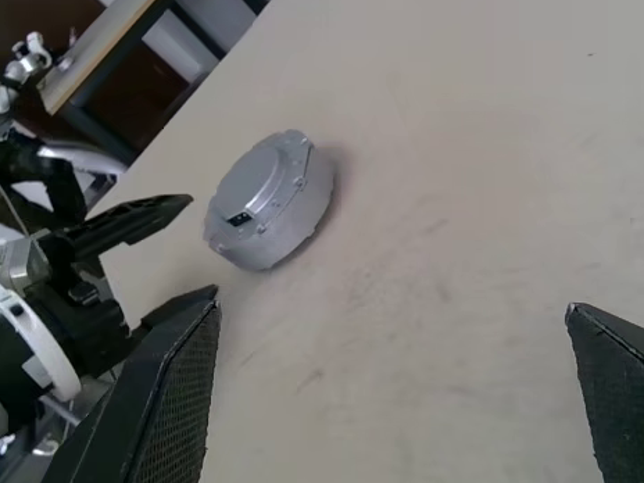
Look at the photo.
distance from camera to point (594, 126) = 22.1 centimetres
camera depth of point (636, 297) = 17.0 centimetres
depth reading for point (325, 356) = 25.2 centimetres
